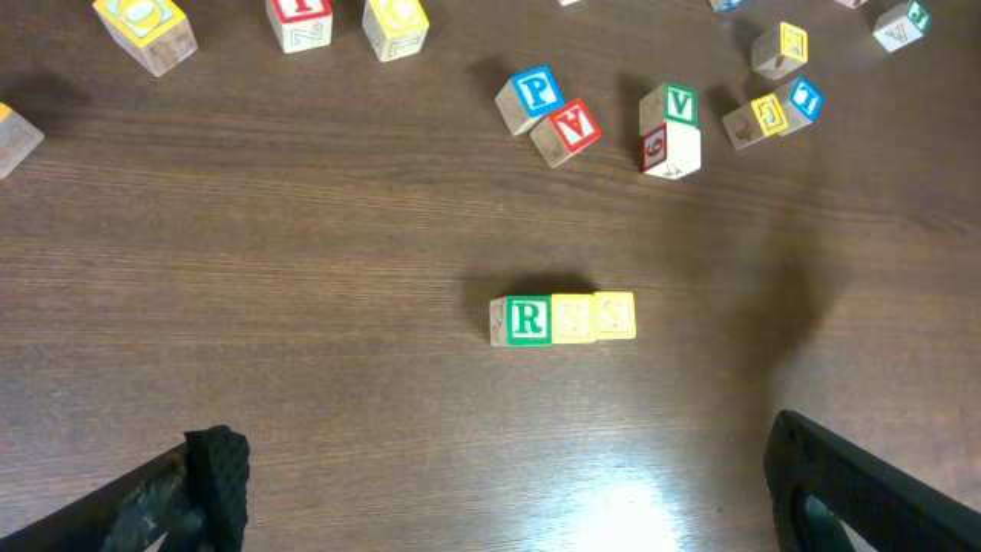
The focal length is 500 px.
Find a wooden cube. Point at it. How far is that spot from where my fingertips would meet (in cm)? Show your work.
Where the fingertips would meet: at (485, 453), depth ~ 9.5 cm
Wooden cube: at (567, 131), depth ~ 33.4 cm
Forward = object depth - fingertip depth = 33.4 - 9.5 = 23.9 cm
Right of the fingertips ~ 5.3 cm
Down from the fingertips ~ -13.2 cm
Total distance = sqrt(forward**2 + right**2 + down**2) = sqrt(23.9**2 + 5.3**2 + (-13.2)**2) = 27.8 cm
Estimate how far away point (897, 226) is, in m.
0.48
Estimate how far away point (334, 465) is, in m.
0.28
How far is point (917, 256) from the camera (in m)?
0.49
